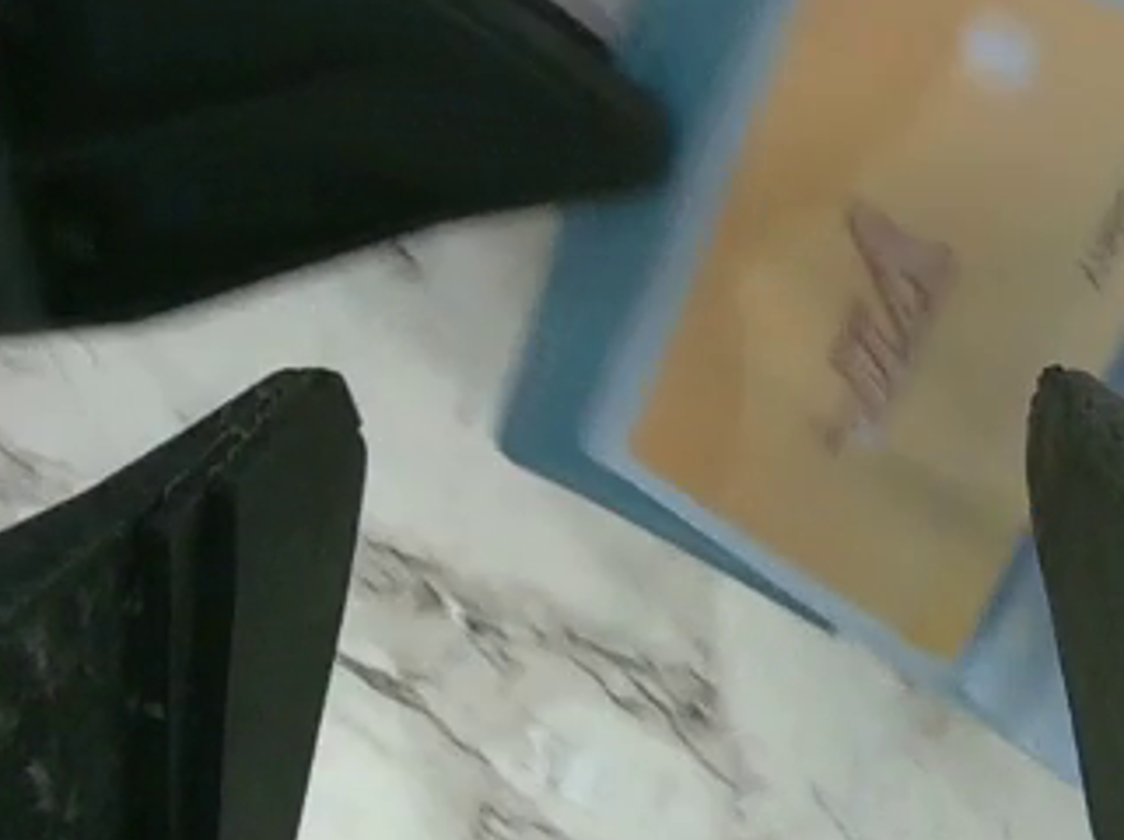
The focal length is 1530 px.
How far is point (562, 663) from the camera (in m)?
0.239
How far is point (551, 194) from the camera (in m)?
0.199
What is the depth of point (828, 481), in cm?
19.9
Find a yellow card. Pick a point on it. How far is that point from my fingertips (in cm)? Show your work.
Where the fingertips would meet: pixel (686, 402), depth: about 14.9 cm
Yellow card: pixel (985, 138), depth: about 18.2 cm
Ahead = object depth - fingertip depth = 18.2 - 14.9 = 3.3 cm
Right of the fingertips: about 3.5 cm
Down from the fingertips: about -2.7 cm
Distance = sqrt(ahead^2 + right^2 + down^2) = sqrt(3.3^2 + 3.5^2 + (-2.7)^2) = 5.5 cm
